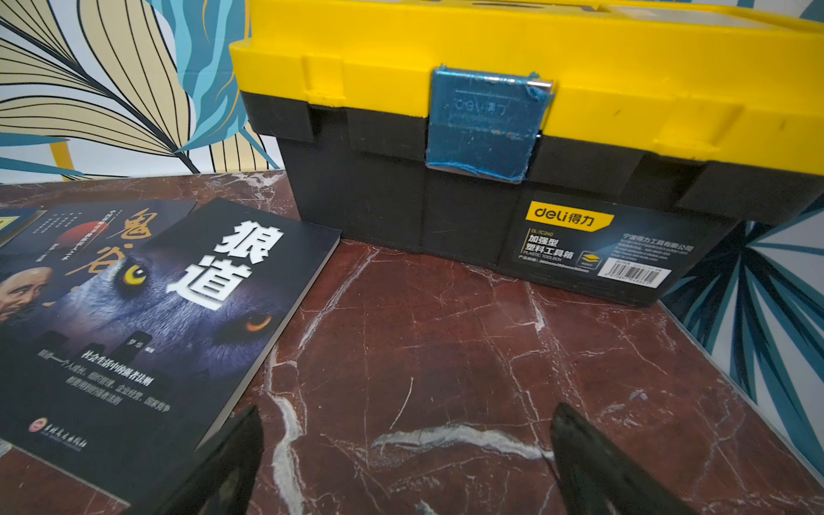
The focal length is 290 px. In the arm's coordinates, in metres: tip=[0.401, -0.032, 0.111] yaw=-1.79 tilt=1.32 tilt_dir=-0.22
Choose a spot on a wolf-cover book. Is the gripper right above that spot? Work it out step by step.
Wolf-cover book: at (178, 303)
Going straight down, the gripper lands at: (401, 496)
Error right in the picture ≈ -0.169 m
Error up in the picture ≈ 0.101 m
Picture right, in the arm's axes = (cos(yaw), sin(yaw)) = (cos(-1.79), sin(-1.79)) = (-0.217, -0.976)
Picture up, in the arm's axes = (-sin(yaw), cos(yaw)) = (0.976, -0.217)
Move = error right × picture right + error up × picture up = -0.169 × (-0.217, -0.976) + 0.101 × (0.976, -0.217) = (0.135, 0.143) m
Target = tip + move = (0.401, -0.032) + (0.135, 0.143) = (0.536, 0.111) m
Distance to move = √(0.135² + 0.143²) = 0.197 m
Lined up (within 0.02 m)? 0.197 ≥ 0.02, so no
